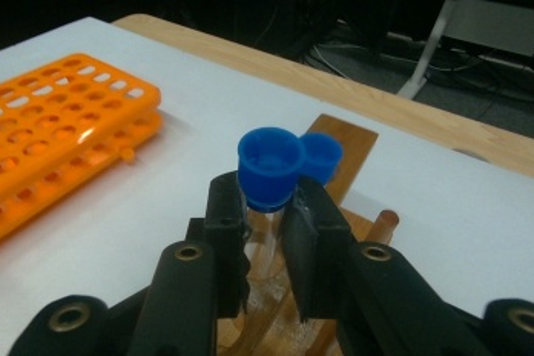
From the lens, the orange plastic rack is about 0.23m away.
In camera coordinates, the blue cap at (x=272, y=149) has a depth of 0.07m.
